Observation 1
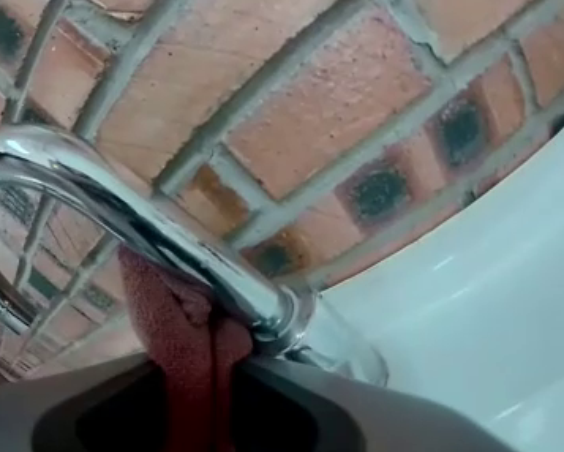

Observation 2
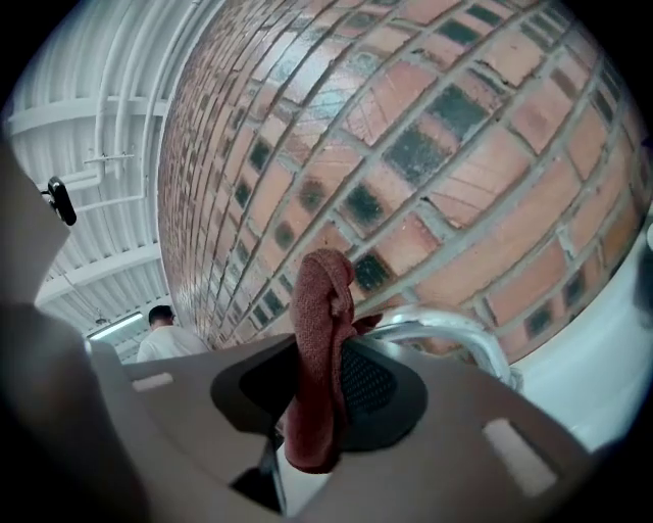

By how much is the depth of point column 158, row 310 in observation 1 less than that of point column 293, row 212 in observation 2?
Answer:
126 mm.
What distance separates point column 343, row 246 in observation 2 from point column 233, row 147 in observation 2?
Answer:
289 mm.
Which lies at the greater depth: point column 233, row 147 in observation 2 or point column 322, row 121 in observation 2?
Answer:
Point column 233, row 147 in observation 2.
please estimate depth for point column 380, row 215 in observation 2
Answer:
155 mm.
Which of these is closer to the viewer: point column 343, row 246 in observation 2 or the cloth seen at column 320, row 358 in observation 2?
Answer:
The cloth seen at column 320, row 358 in observation 2.
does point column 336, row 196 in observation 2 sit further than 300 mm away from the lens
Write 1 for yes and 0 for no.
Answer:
0
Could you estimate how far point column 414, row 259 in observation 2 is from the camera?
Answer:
151 mm.
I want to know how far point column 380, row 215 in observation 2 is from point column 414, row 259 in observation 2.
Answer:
60 mm.
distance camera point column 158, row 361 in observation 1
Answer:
76 mm.
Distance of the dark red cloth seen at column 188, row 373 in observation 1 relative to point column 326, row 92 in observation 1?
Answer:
145 mm.
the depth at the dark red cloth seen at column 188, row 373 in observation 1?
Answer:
79 mm.
